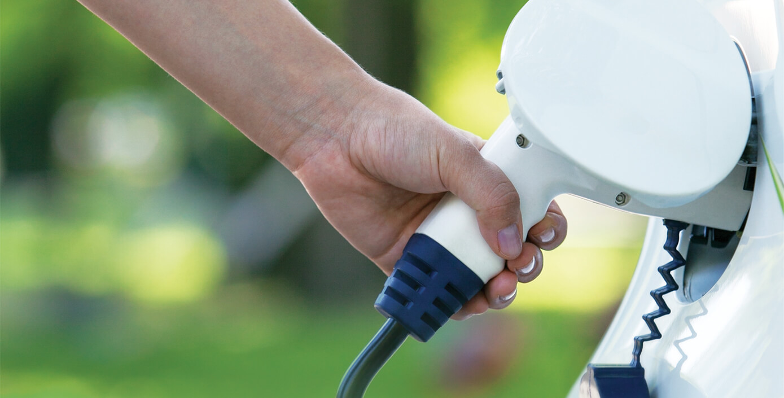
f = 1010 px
the navy blue rubber grip located at (426, 288) width across = 1.8 in
width across the blue zigzag cable located at (662, 290) = 0.4 in
the blue zigzag cable located at (662, 290) measured length = 2.8 in
